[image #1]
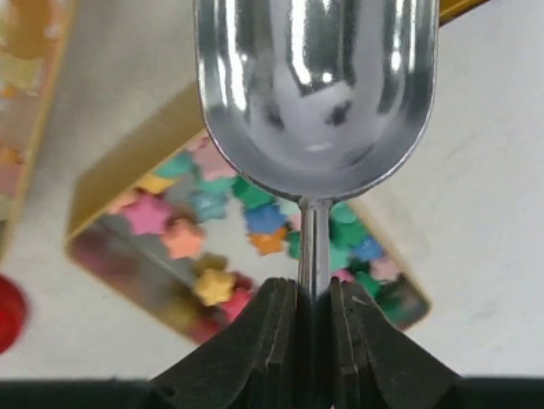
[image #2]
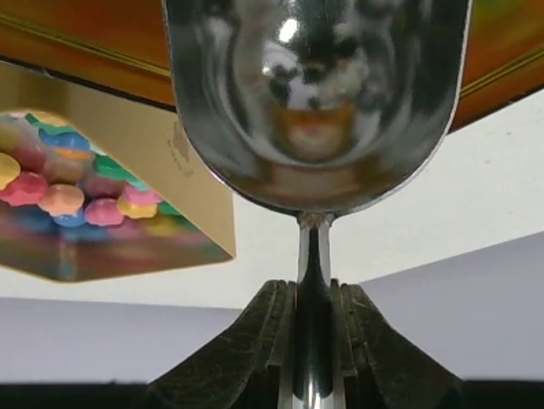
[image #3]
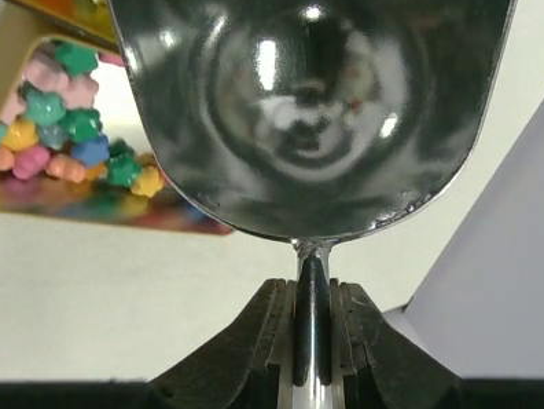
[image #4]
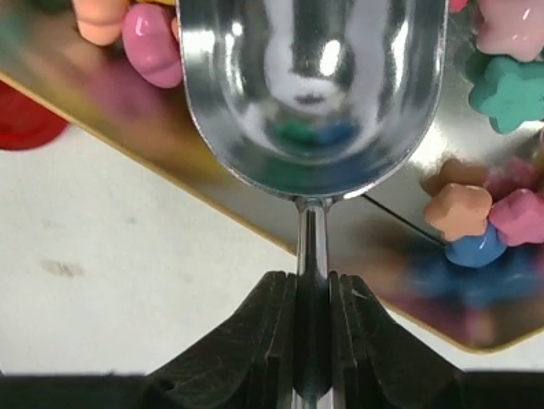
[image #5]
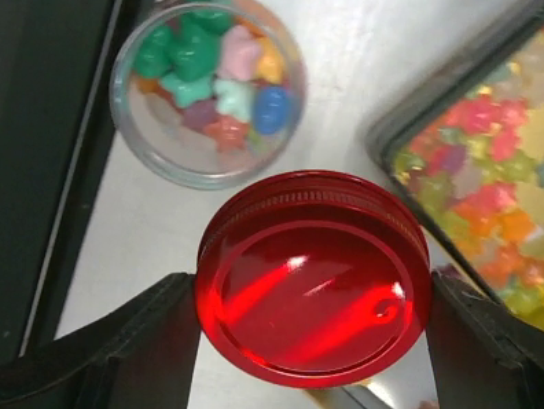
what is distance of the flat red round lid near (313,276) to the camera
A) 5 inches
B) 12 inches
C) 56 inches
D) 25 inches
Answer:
A)
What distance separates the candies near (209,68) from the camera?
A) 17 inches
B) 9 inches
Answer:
B)
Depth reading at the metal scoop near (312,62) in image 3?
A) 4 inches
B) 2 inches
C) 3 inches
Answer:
A)
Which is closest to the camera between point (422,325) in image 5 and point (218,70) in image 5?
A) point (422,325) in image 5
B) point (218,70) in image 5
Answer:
A)
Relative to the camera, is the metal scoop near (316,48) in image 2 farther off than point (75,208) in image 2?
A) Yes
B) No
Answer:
B)
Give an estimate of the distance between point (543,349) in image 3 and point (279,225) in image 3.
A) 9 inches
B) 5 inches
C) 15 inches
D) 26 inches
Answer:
D)
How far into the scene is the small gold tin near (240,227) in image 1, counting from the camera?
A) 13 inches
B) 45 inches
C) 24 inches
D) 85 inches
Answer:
A)
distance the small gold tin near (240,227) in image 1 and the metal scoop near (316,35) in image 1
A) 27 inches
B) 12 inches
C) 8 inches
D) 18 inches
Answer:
C)
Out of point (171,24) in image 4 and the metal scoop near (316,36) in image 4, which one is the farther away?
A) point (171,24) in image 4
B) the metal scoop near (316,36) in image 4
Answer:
A)
